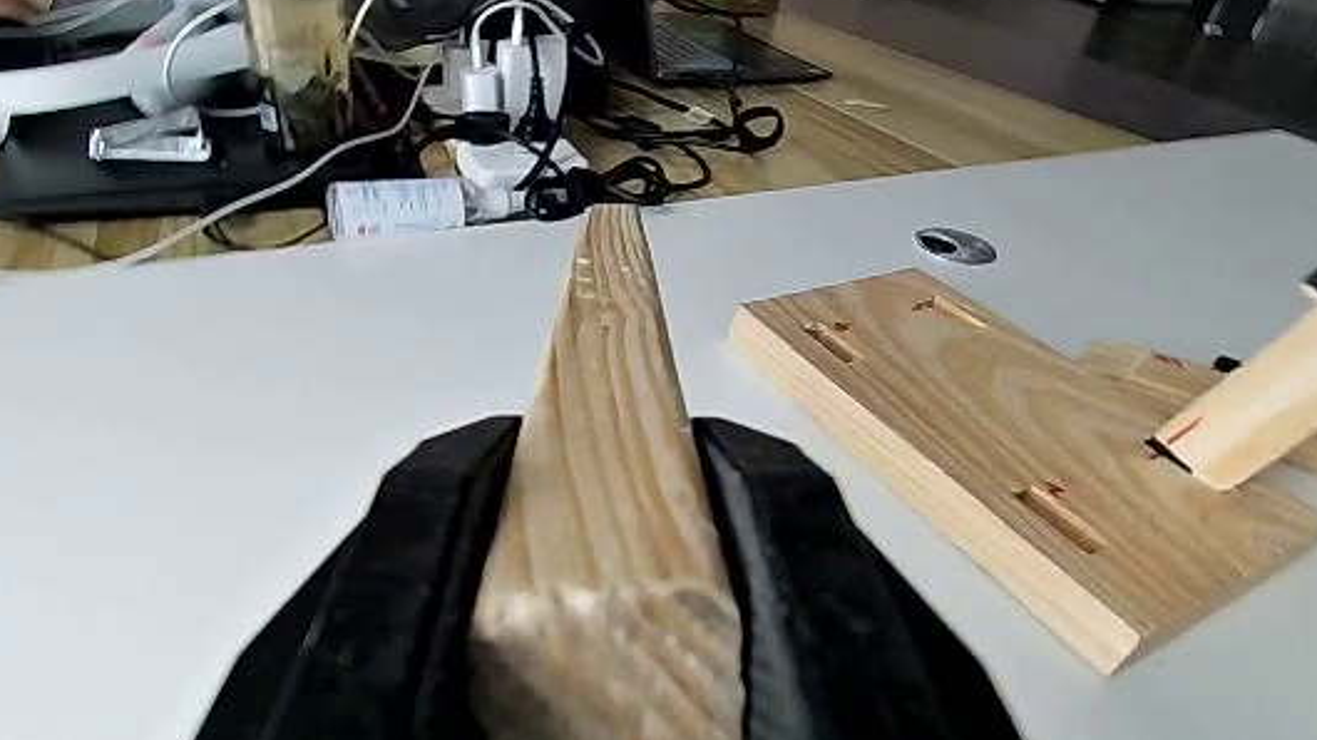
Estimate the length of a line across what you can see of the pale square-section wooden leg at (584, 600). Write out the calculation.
Actual size ~ 2.3 cm
Edges: (475, 601), (733, 599)
Size in the image = sqrt((733 - 475)**2 + (601 - 599)**2) = 258 px
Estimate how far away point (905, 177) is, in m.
0.677
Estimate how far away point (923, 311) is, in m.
0.436
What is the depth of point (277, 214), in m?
0.532
